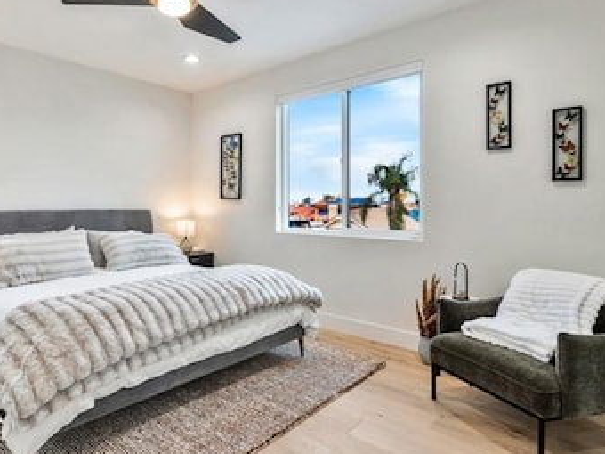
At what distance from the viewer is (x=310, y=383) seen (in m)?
3.02

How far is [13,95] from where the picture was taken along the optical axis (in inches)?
136

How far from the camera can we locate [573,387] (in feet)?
7.71

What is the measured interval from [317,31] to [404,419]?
9.92 feet

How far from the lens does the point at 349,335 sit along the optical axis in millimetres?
4190

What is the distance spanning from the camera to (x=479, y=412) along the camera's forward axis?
2833 mm

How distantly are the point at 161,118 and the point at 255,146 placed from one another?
51.4 inches

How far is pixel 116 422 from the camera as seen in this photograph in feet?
7.50

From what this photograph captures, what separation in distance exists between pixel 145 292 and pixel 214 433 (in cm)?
86

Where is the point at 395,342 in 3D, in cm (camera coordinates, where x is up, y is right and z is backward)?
(-98, 74, -395)

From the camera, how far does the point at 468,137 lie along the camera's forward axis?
3558mm

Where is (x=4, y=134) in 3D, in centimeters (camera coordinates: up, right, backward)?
(87, -281, -342)

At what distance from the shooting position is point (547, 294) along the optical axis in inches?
115

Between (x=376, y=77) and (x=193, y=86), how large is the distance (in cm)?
235

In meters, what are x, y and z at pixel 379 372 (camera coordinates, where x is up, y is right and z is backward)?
(-1.05, 0.51, -3.33)

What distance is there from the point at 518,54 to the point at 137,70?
11.6 feet

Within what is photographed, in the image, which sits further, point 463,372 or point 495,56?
point 495,56

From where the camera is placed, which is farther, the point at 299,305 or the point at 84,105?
the point at 84,105

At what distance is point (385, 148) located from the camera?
4.05 metres

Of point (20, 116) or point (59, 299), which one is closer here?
point (59, 299)

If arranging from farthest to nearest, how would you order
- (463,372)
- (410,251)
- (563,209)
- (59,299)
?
(410,251) > (563,209) > (463,372) > (59,299)

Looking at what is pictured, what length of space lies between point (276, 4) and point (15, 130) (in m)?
2.68

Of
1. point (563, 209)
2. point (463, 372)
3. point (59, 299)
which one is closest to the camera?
point (59, 299)
